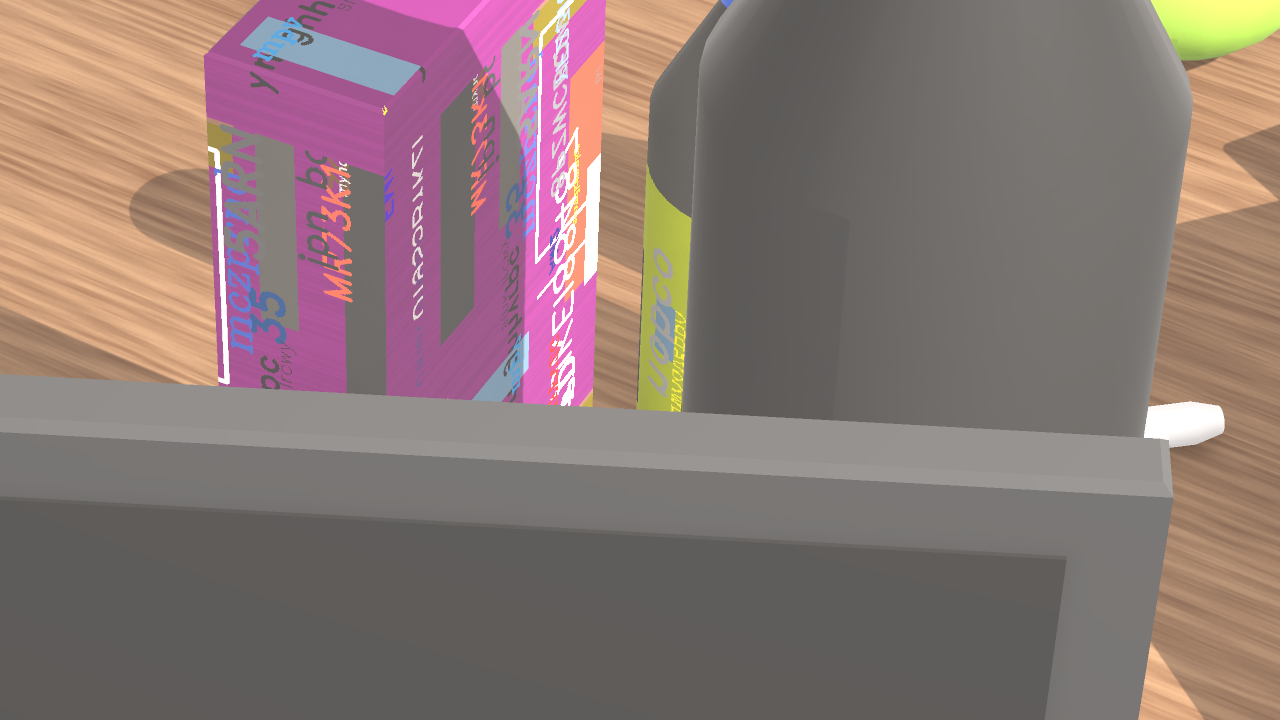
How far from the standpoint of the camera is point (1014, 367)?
70.6 cm

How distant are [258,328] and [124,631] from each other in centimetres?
43.7

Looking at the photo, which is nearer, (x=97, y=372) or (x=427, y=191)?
(x=427, y=191)

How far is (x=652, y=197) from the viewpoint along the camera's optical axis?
0.929 m

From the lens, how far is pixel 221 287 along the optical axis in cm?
81.9

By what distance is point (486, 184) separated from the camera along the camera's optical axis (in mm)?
829

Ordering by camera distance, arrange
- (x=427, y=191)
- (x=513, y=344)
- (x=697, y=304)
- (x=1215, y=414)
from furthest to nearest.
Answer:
1. (x=1215, y=414)
2. (x=513, y=344)
3. (x=427, y=191)
4. (x=697, y=304)

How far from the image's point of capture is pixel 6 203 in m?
1.059

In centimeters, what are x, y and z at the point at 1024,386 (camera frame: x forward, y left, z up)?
(71.0, -6.8, -0.5)

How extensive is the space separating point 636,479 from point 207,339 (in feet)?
2.155

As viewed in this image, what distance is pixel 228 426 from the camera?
372 millimetres

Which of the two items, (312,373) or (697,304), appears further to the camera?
(312,373)

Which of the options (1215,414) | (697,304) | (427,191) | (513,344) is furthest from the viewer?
(1215,414)

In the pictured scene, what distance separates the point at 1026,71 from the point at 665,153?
241 mm

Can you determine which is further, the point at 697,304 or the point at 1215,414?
the point at 1215,414

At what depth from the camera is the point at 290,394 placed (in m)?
0.375

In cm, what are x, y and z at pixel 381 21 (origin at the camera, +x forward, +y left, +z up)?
(79.2, 5.1, 6.6)

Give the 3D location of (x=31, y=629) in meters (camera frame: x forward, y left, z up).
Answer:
(0.387, 0.058, -0.026)

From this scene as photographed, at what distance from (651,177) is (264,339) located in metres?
0.137

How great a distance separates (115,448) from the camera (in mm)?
372

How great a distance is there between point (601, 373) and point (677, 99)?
0.121 meters

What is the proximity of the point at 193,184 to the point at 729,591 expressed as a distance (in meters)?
0.703

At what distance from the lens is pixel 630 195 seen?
1070 mm
